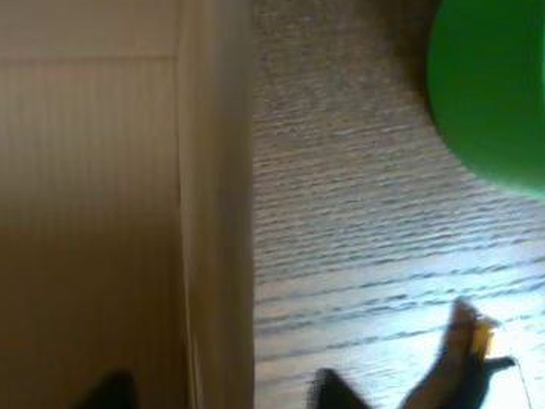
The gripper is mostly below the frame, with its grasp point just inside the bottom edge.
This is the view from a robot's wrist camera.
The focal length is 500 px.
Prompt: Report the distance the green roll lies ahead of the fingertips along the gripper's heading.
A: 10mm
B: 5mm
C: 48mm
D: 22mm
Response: C: 48mm

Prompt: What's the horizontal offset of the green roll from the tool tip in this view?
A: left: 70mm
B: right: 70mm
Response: B: right: 70mm

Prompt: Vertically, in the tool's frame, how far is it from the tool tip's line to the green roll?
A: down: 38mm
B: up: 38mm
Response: B: up: 38mm

